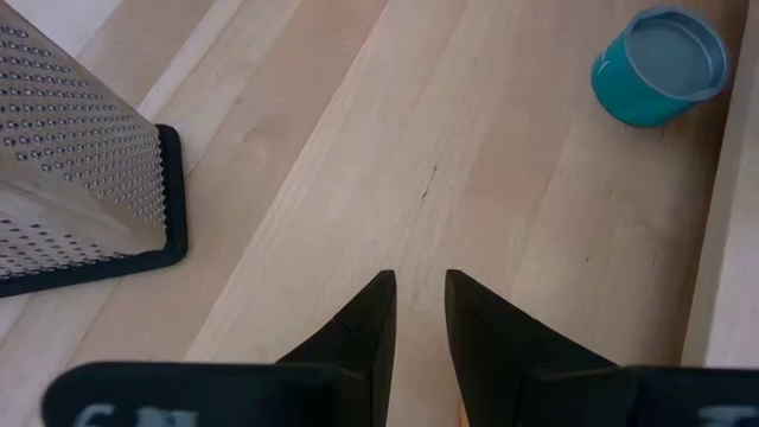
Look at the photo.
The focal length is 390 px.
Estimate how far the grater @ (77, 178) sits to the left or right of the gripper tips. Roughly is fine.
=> That's 12 cm to the left.
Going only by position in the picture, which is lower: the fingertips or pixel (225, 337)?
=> Pixel (225, 337) is lower in the picture.
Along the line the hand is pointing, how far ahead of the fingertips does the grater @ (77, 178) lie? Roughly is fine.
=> The grater @ (77, 178): 3 cm.
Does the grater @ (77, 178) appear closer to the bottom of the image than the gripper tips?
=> No.
